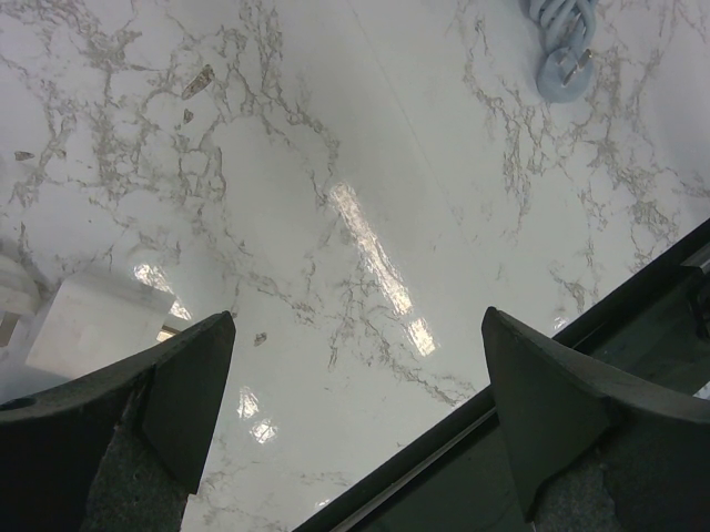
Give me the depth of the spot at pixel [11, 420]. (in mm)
Estimated at 62 millimeters.
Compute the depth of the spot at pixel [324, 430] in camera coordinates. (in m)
0.318 meters.
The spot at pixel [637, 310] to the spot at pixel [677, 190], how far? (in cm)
11.6 centimeters or so.
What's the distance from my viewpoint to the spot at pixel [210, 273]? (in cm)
It's 28.1 centimeters away.
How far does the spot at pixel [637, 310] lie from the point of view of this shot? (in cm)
The camera is 39.8 centimeters from the spot at pixel [637, 310].
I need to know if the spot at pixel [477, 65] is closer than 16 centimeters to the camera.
No
